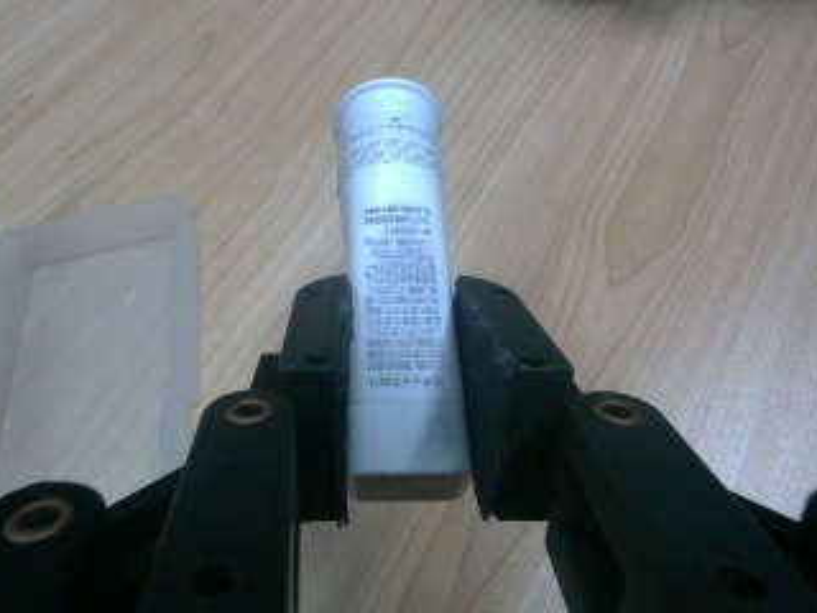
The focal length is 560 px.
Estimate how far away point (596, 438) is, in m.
0.07
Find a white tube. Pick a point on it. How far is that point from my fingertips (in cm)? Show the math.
Where the fingertips would meet: at (397, 343), depth ~ 11.4 cm
White tube: at (397, 256), depth ~ 10.5 cm
Forward = object depth - fingertip depth = 10.5 - 11.4 = -0.9 cm
Right of the fingertips ~ -0.1 cm
Down from the fingertips ~ -1.7 cm
Total distance = sqrt(forward**2 + right**2 + down**2) = sqrt((-0.9)**2 + (-0.1)**2 + (-1.7)**2) = 1.9 cm
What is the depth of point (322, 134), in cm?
23.1
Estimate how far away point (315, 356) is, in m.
0.08
